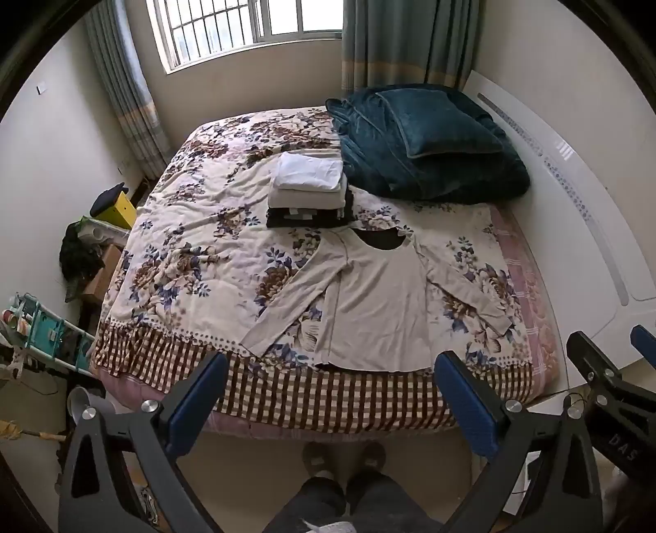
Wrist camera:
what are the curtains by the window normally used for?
blocking light and giving privacy
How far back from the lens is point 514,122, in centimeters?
86.3cm
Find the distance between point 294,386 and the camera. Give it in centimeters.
57.2cm
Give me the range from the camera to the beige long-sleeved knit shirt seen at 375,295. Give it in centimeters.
69.3cm
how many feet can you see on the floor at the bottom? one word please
two
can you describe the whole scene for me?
it's a bedroom seen from above the foot of a bed with a floral cover. a light long-sleeved top is spread out on the bed near a stack of folded clothes, with dark teal bedding bunched up by the white headboard. there's a barred window with curtains at the back, and two black and blue grippers reach in from the bottom.
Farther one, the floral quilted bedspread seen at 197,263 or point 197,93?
point 197,93
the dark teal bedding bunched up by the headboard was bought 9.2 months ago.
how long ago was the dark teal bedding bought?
9.2 months ago
